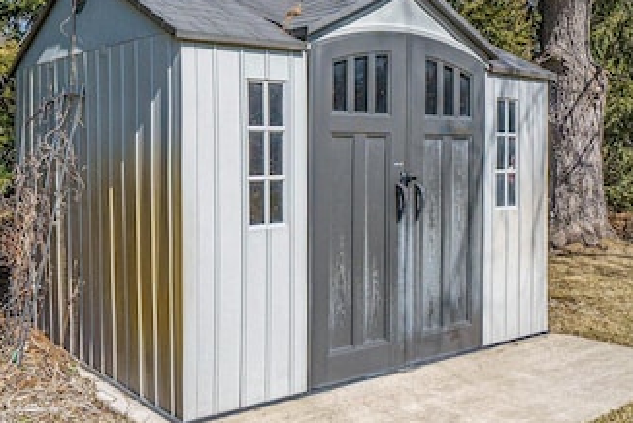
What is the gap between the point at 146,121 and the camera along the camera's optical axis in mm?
3758

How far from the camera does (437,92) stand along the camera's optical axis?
184 inches

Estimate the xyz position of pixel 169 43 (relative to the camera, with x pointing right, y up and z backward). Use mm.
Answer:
(-746, 854, -3517)

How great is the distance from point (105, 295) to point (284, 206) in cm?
130

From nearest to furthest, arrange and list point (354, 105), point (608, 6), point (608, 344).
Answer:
point (354, 105) → point (608, 344) → point (608, 6)

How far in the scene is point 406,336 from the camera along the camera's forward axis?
4603 millimetres

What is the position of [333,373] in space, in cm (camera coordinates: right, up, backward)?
(9, -94, -423)

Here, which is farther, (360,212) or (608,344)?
(608,344)

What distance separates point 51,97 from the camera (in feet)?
15.6

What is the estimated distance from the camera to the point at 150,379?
3.91m

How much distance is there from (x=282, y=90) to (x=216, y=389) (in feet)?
5.38

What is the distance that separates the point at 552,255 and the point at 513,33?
166 inches

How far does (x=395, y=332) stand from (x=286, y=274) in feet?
3.11

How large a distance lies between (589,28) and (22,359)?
26.2 feet

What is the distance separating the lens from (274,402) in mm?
4003

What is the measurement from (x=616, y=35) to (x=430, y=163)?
6.64m

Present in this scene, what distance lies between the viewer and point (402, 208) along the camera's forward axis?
4.46 meters

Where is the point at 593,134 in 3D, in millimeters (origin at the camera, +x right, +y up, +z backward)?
(3469, 981, -9148)

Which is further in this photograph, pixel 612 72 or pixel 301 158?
pixel 612 72

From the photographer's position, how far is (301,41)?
153 inches

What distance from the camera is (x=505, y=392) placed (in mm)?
4322

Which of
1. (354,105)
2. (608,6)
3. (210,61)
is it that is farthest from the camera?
(608,6)

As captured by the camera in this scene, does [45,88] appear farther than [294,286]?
Yes
